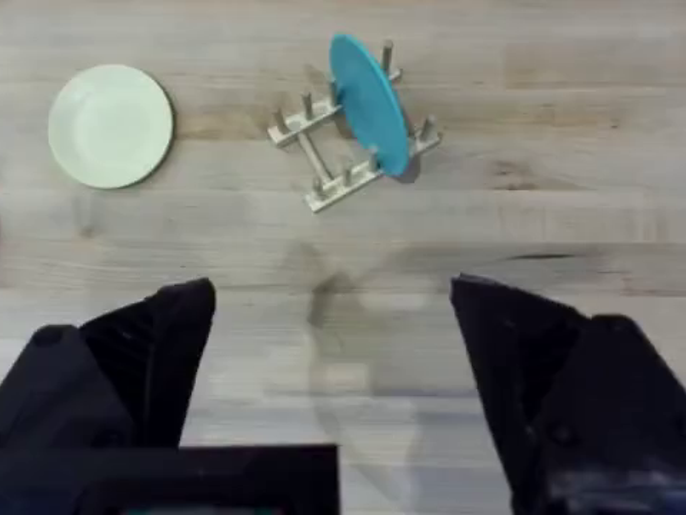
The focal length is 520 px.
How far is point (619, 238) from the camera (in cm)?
44.9
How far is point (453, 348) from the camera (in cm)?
44.9
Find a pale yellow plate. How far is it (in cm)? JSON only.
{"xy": [112, 115], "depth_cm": 47.8}
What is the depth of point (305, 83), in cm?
47.5
